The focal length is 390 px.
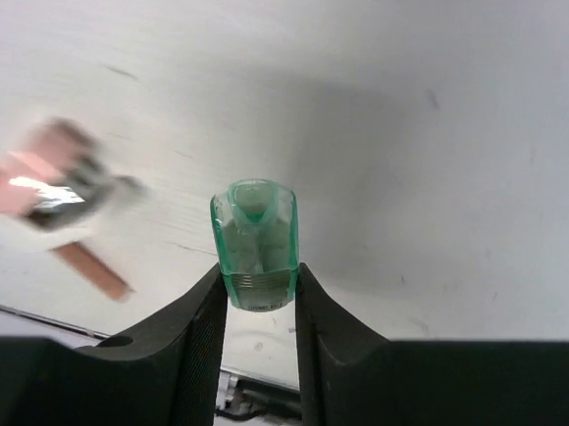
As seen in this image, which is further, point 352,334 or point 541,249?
point 541,249

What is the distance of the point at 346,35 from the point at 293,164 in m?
0.051

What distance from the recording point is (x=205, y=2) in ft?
0.371

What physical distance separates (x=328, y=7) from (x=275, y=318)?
0.181 meters

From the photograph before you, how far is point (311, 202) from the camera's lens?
161mm

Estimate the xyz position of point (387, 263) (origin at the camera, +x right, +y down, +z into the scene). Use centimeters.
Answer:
(4.8, 2.4, 18.0)

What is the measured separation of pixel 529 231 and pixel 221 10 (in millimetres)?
137

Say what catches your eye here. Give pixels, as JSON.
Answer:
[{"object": "pale green tube", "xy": [254, 243]}]

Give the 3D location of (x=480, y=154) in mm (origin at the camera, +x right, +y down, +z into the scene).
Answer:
(66, -20, 130)

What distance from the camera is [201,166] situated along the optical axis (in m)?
0.159

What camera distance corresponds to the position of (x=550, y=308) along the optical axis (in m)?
0.180

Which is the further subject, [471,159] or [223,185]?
[223,185]

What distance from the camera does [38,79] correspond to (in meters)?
0.144

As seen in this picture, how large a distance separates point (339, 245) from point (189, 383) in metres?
0.109

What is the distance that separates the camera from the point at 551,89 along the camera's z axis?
111 mm

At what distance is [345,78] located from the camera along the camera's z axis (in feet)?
0.398

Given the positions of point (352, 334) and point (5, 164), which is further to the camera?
point (5, 164)

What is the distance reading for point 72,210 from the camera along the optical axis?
16.4 centimetres
